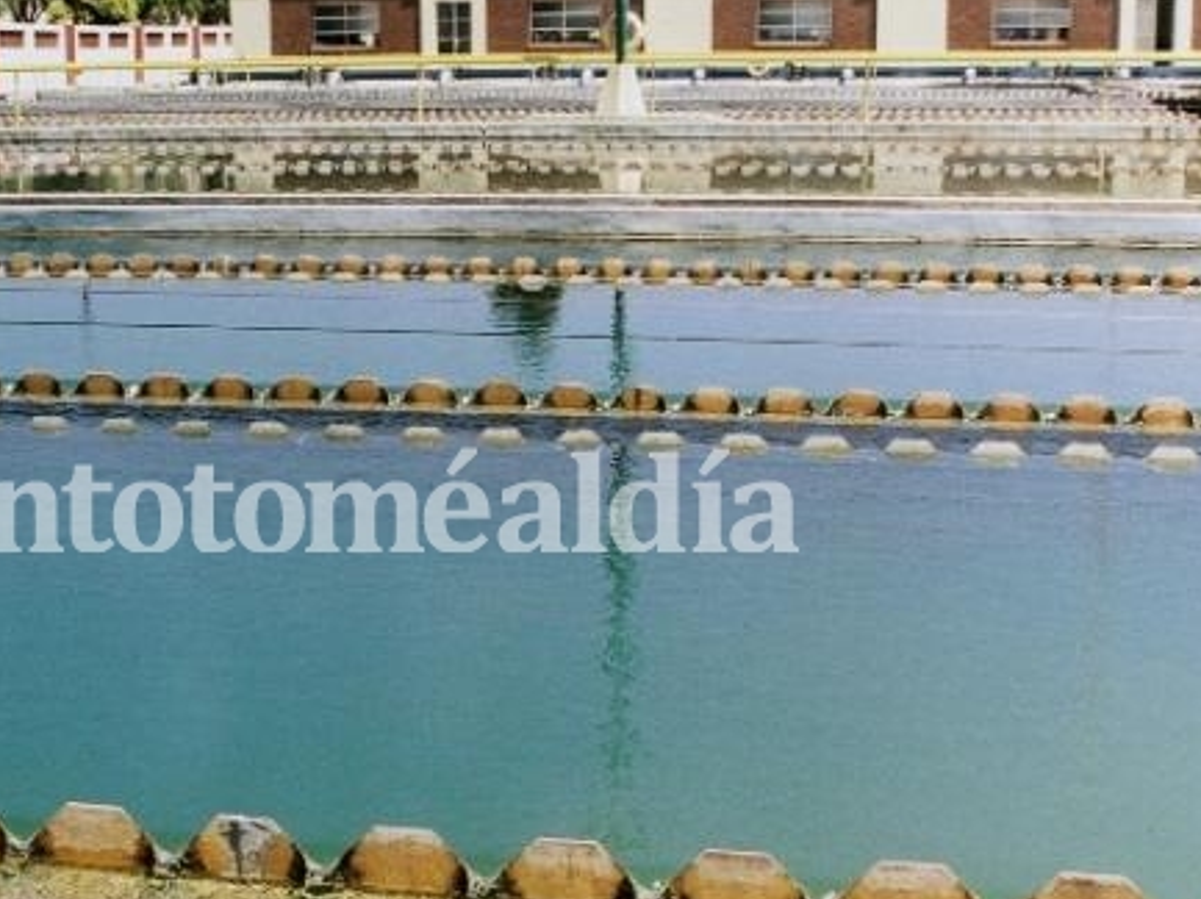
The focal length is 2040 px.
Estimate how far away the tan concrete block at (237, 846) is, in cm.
430.5
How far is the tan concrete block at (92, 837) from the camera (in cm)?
439.8
